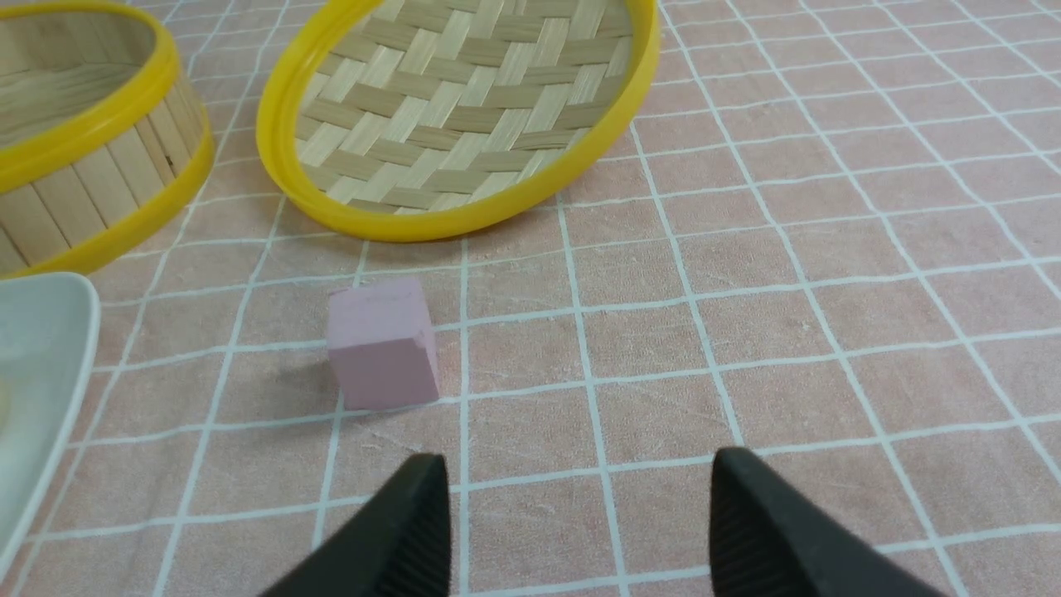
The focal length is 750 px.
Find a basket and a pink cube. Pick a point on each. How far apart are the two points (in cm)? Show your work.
Basket: pixel (448, 104), depth ≈ 42.6 cm
Pink cube: pixel (381, 332), depth ≈ 27.0 cm
Difference across the image ≈ 12.5 cm
Depth difference = 42.6 − 27.0 = 15.6 cm
Total distance = √(difference across the image² + depth difference²) = √(12.5² + 15.6²) = 20.0 cm
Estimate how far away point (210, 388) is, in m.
0.303
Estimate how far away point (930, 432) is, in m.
0.262
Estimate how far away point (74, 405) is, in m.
0.273
